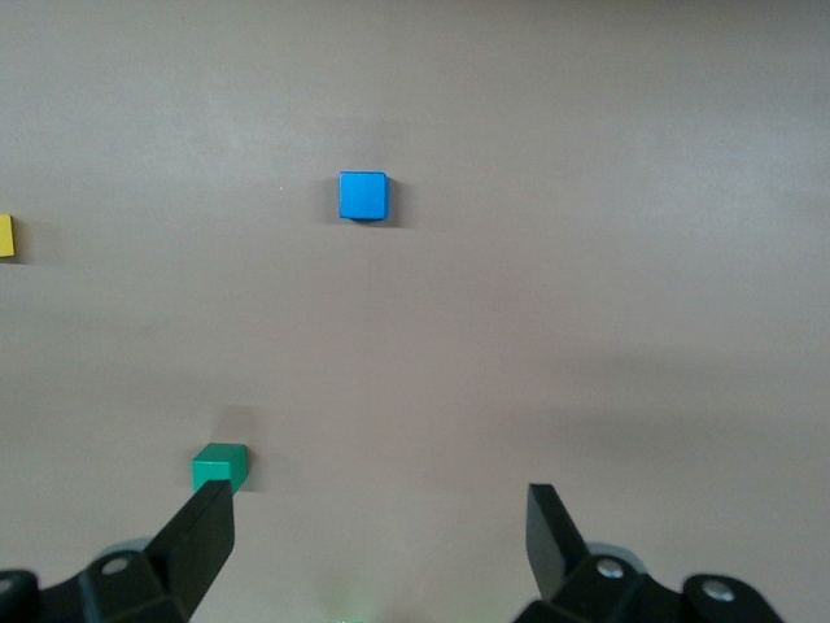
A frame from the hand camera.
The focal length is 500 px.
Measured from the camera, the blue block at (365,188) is 53.3 cm away.
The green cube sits 61.0 cm from the camera.
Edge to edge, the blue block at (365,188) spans 5.1 cm.
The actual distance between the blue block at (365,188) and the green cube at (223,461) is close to 36.9 cm.
